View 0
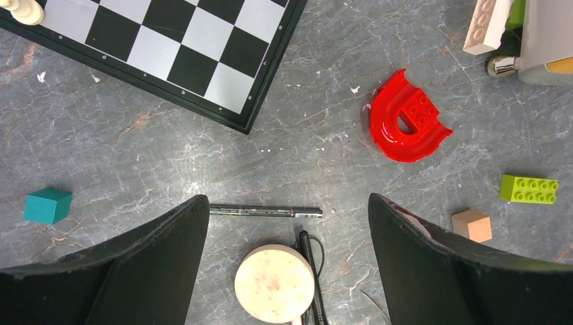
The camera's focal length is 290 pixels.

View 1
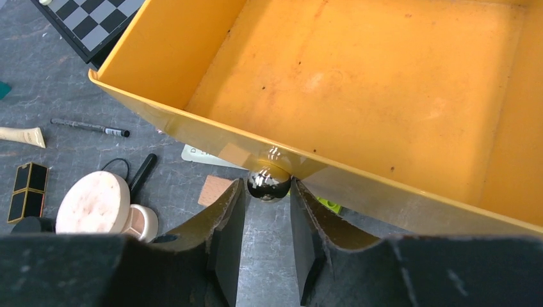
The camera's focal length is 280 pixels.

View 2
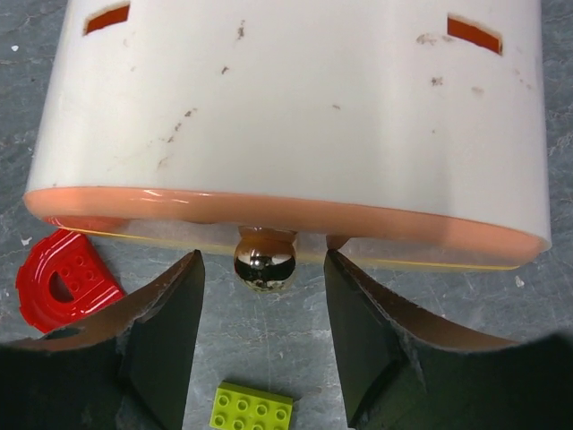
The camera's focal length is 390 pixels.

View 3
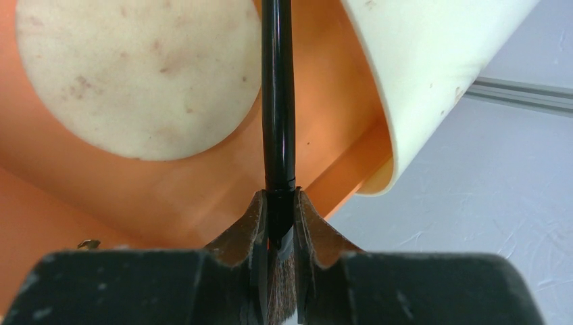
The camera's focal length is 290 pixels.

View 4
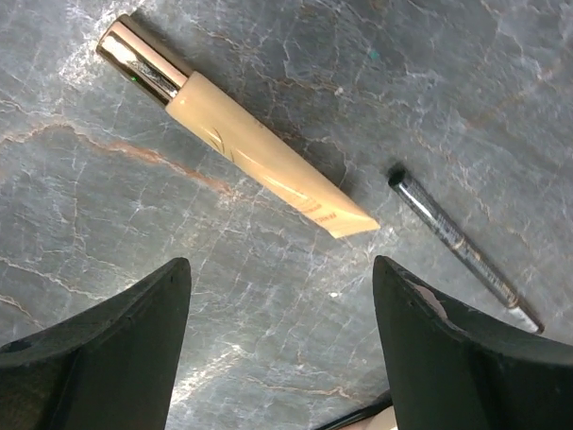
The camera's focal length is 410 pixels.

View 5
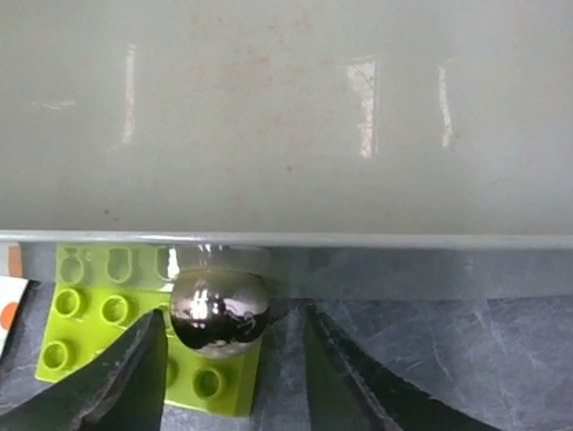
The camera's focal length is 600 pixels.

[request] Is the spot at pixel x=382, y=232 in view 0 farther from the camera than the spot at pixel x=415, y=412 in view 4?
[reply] Yes.
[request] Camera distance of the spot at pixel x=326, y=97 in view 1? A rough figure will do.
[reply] 193 millimetres.
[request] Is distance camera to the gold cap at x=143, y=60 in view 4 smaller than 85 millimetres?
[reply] No.
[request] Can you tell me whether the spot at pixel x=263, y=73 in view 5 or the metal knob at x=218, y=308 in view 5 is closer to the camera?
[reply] The metal knob at x=218, y=308 in view 5.
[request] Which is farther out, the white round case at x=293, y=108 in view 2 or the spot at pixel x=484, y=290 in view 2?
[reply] The spot at pixel x=484, y=290 in view 2.
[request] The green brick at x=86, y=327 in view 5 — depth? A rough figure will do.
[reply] 172 millimetres.
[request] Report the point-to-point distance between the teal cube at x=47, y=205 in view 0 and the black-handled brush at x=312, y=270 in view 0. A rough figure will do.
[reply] 273 millimetres.
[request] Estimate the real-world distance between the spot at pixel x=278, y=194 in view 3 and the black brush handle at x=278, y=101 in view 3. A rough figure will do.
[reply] 40 millimetres.
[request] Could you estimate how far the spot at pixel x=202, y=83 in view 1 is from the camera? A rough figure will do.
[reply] 225 millimetres.
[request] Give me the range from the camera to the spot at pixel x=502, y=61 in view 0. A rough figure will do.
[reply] 329 millimetres.
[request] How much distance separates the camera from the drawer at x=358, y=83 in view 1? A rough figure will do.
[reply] 190 millimetres.
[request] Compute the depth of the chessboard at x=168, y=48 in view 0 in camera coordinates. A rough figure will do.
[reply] 257 millimetres.
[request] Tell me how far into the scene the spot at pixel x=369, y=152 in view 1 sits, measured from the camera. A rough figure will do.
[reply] 172 millimetres.
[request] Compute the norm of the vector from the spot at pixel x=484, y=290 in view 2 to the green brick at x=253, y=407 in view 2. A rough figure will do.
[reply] 219 millimetres.
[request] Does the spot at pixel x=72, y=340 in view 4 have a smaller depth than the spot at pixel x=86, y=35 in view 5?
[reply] Yes.
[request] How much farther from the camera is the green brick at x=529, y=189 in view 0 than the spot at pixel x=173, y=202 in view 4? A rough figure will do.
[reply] 179 millimetres.
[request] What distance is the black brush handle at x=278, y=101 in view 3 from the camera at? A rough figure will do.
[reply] 120 millimetres.
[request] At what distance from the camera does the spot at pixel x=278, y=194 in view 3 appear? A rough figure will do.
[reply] 129 millimetres.
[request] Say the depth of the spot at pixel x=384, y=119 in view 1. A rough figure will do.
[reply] 177 millimetres.
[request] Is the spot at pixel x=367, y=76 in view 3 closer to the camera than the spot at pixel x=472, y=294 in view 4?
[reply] Yes.
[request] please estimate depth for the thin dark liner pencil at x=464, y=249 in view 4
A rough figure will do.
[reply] 198 millimetres.
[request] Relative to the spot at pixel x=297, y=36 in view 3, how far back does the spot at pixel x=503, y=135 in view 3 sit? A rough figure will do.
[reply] 324 millimetres.
